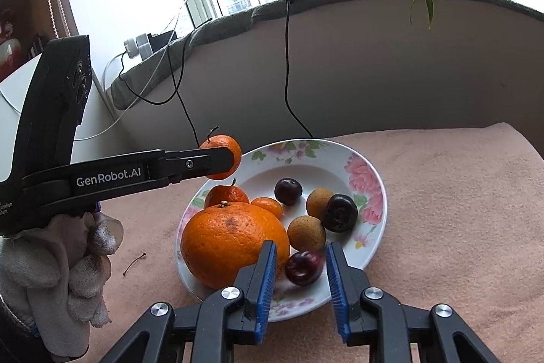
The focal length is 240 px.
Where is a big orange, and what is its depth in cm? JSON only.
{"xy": [222, 240], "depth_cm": 12.2}
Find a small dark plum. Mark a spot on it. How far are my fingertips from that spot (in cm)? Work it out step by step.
Where the fingertips would meet: pixel (301, 253), depth ≈ 12.9 cm
Small dark plum: pixel (340, 214), depth ≈ 16.0 cm
Ahead = object depth − fingertip depth = 16.0 − 12.9 = 3.1 cm
Right of the fingertips ≈ 2.8 cm
Down from the fingertips ≈ -1.9 cm
Straight-line distance = √(ahead² + right² + down²) = √(3.1² + 2.8² + (-1.9)²) = 4.6 cm
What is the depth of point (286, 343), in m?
0.13
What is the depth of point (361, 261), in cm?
13.0
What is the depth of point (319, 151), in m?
0.23
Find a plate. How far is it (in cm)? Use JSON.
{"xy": [315, 162], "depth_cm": 22.4}
